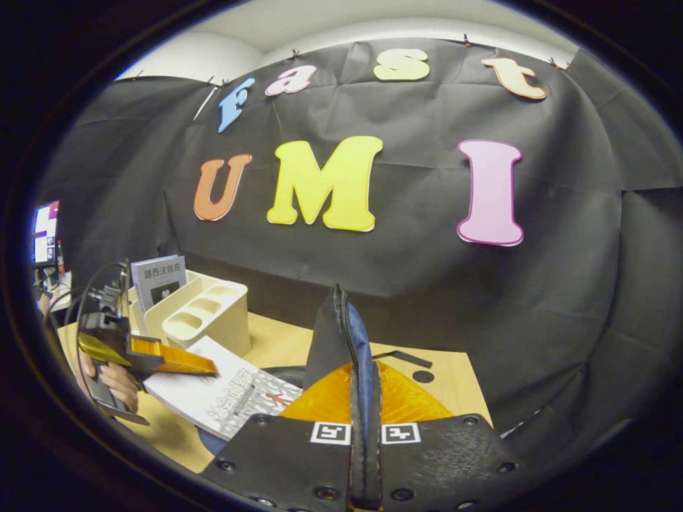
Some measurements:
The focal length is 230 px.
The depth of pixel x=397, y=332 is 601 millimetres.
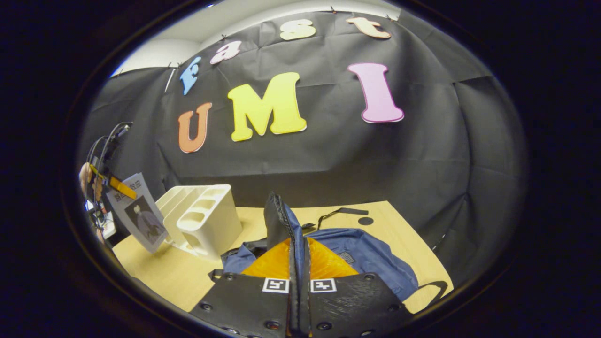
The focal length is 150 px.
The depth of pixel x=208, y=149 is 664 millimetres.
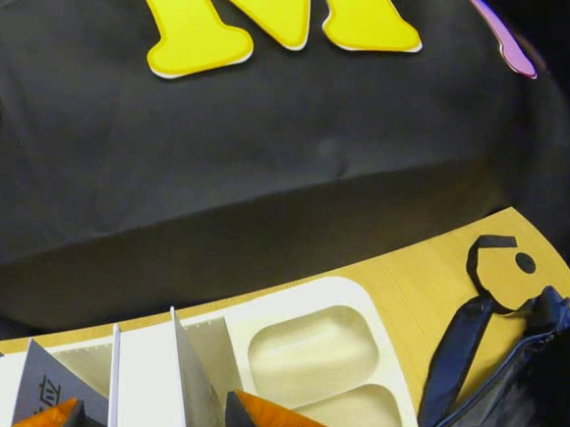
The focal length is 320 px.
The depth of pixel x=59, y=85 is 237 millimetres.
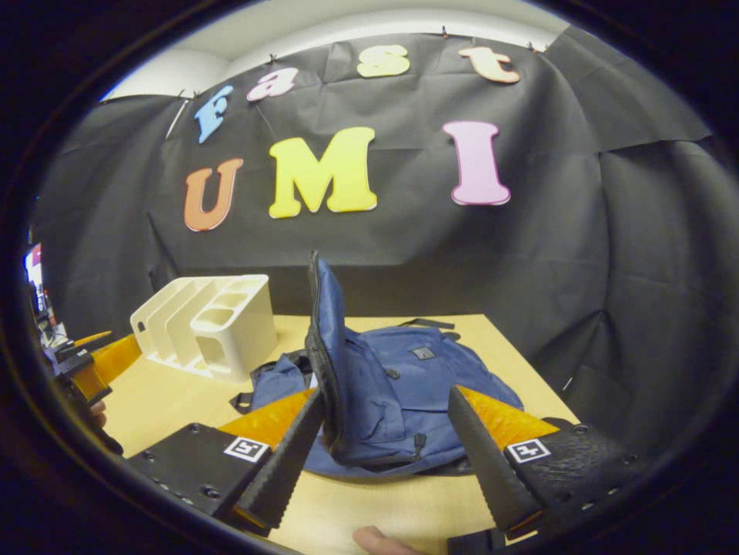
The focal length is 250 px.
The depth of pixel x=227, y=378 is 409 millimetres.
